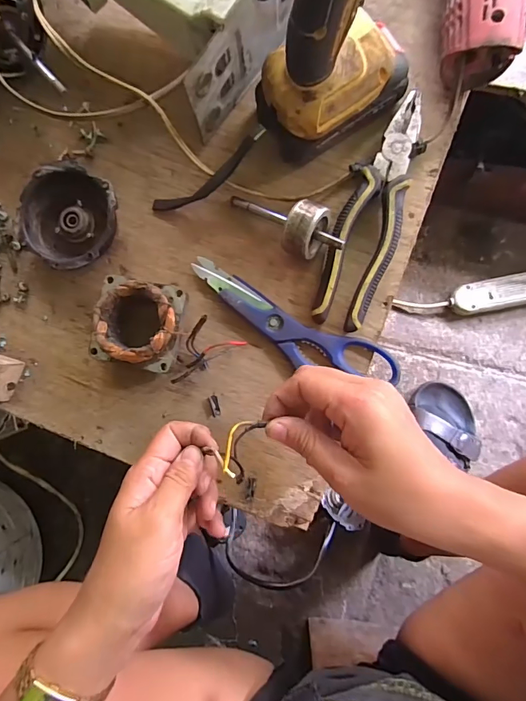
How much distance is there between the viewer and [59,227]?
0.368m

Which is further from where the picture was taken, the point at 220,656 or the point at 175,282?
the point at 220,656

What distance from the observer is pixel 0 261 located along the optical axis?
1.242 feet

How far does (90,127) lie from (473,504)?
0.430 meters

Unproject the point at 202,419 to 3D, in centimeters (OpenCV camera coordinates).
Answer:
(-5.6, 6.2, 36.3)

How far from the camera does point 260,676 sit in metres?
0.413

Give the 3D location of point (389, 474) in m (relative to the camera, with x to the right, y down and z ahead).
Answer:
(0.066, 0.067, 0.228)

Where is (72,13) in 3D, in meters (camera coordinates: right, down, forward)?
(-0.190, -0.332, 0.395)

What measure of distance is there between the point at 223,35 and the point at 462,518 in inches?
13.82

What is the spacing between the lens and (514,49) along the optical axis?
33.1 cm

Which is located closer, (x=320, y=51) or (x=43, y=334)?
(x=320, y=51)

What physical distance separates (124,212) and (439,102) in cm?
29.2

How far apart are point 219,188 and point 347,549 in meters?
0.571

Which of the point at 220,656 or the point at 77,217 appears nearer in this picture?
the point at 77,217

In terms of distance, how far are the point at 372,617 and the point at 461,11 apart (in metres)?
0.748

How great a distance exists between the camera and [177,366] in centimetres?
36.3

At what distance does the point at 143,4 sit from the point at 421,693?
1.930ft

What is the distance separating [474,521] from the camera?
0.737 feet

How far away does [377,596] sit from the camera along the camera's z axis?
0.661 meters

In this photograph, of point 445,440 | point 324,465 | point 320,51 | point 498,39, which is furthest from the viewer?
point 445,440

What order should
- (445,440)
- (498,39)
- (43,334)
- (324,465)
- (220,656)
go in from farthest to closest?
(445,440), (220,656), (43,334), (498,39), (324,465)

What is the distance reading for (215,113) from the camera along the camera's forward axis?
353 mm

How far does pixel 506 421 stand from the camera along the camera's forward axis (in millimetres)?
668
